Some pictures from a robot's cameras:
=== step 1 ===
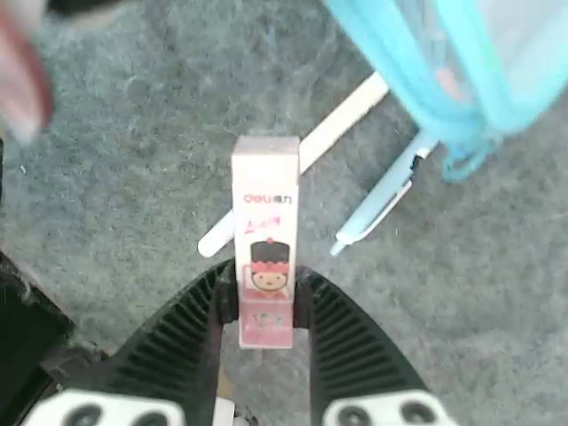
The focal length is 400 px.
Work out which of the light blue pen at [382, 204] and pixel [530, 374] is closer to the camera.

the light blue pen at [382, 204]

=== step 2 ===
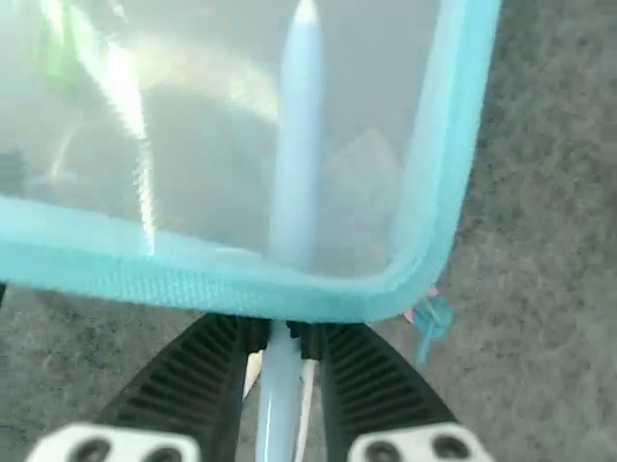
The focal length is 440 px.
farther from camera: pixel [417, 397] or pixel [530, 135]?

pixel [530, 135]

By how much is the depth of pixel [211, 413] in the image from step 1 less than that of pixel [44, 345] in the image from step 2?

126 millimeters

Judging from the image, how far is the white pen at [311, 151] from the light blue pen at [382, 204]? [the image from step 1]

51 millimeters

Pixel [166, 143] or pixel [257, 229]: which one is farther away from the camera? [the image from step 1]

pixel [166, 143]

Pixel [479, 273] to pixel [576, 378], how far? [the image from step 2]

81 millimeters

